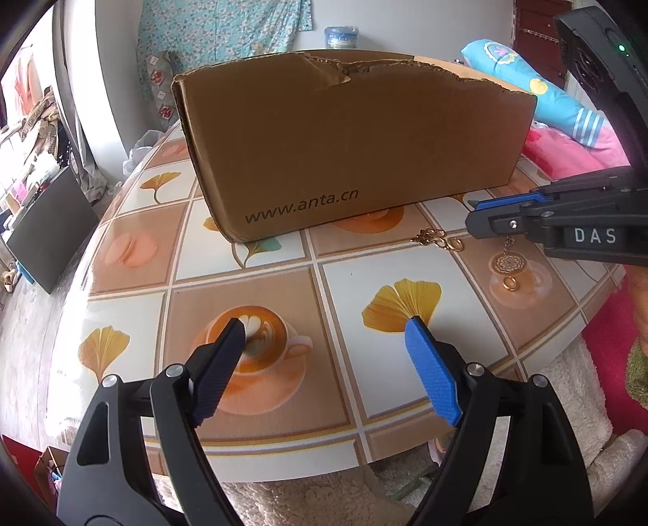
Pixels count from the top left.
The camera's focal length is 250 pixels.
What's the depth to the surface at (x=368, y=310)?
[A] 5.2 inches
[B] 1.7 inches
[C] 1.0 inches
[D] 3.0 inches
A
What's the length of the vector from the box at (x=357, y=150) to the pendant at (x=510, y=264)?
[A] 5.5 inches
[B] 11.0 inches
A
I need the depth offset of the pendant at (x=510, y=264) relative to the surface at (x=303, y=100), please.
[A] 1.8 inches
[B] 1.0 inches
A
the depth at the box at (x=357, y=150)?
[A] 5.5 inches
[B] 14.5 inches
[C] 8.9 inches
A
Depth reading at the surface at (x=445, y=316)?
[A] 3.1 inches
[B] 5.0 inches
B
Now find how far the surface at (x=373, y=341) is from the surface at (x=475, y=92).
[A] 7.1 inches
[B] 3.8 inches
A
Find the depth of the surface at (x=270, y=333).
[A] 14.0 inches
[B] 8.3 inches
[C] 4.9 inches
C
